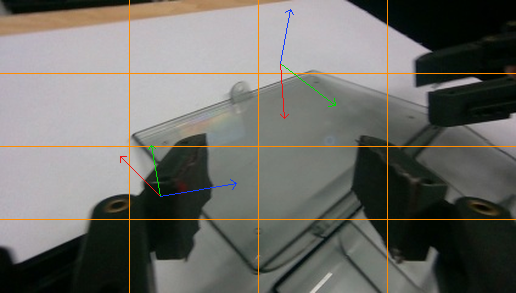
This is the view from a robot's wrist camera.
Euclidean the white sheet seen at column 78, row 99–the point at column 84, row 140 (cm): 4.2
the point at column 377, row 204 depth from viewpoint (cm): 8.8
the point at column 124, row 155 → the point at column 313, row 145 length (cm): 13.4
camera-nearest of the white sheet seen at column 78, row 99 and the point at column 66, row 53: white sheet seen at column 78, row 99
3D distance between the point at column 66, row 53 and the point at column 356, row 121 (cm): 25.5
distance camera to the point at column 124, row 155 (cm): 16.7
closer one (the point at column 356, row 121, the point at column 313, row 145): point at column 313, row 145
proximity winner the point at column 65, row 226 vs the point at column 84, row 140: point at column 65, row 226
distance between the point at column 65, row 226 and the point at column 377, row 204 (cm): 14.7
